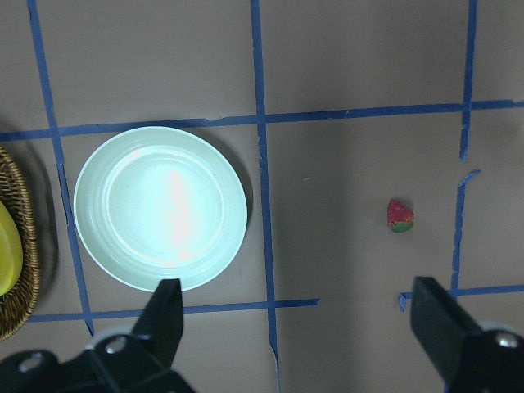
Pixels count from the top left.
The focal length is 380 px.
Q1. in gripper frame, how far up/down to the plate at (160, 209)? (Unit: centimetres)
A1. Go 3.9 cm down.

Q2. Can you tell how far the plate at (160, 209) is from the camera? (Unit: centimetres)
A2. I'd estimate 45.6 cm.

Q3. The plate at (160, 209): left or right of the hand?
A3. For the plate at (160, 209), it's left.

